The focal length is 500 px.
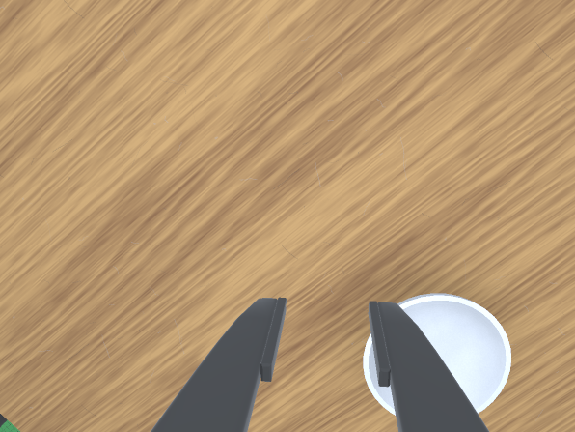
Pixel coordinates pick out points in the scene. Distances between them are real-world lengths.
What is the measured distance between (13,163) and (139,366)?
0.480ft

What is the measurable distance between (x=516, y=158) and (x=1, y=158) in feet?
0.97

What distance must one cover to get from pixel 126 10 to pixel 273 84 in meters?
0.09

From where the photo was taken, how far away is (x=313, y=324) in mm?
313

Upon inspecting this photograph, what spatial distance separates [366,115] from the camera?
0.905 feet

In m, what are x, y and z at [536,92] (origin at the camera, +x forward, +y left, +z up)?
(0.264, -0.134, 0.066)

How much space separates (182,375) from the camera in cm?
33.1

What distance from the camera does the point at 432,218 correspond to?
0.945 feet

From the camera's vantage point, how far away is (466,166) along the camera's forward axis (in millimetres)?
278

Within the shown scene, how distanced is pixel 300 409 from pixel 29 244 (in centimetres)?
19.9

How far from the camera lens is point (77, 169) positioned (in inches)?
11.80

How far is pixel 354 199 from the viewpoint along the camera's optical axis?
289mm

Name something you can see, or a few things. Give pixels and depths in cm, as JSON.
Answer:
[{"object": "bowl", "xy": [458, 346], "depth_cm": 30.4}]

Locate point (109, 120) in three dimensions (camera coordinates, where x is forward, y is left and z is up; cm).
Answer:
(29.0, 10.0, 5.4)

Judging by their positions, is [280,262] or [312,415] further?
[312,415]

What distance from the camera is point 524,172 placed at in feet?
0.91
